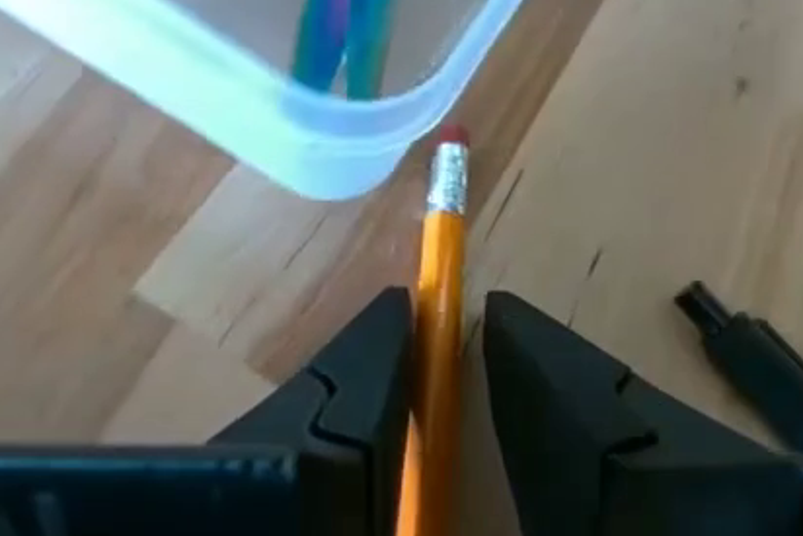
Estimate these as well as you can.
Prompt: Is it a move to the right to line the TCP up with the black pen seen at (774, 377)?
Response: yes

Prompt: Please report the left/right offset of the orange pencil seen at (441, 258) from the gripper.
Response: 0.4 cm left

Prompt: quick one: wrist camera frame, up or down for the fingers to point at the orange pencil seen at (441, 258)
Response: up

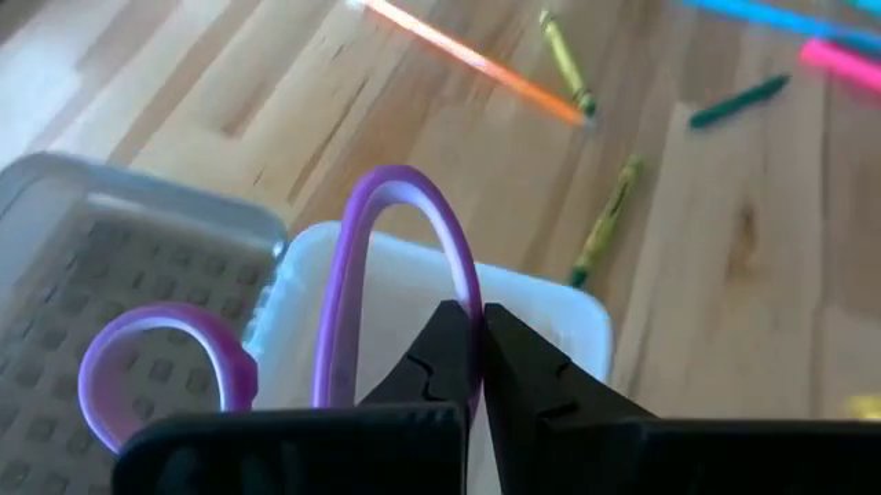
Prompt: Is it a move to the right to line the TCP up with the green crayon seen at (607, 219)?
Response: yes

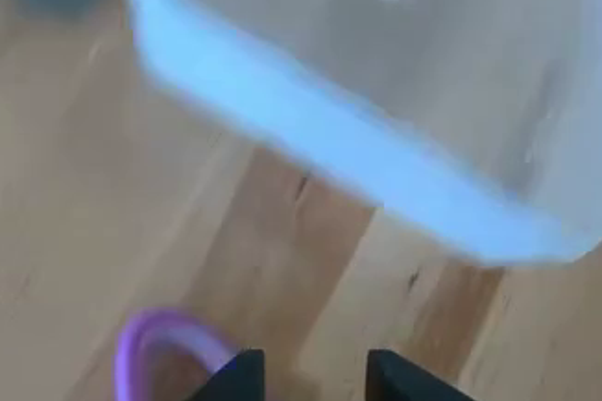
Prompt: Is it a move to the right to line the TCP up with the scissors seen at (135, 340)?
Response: no

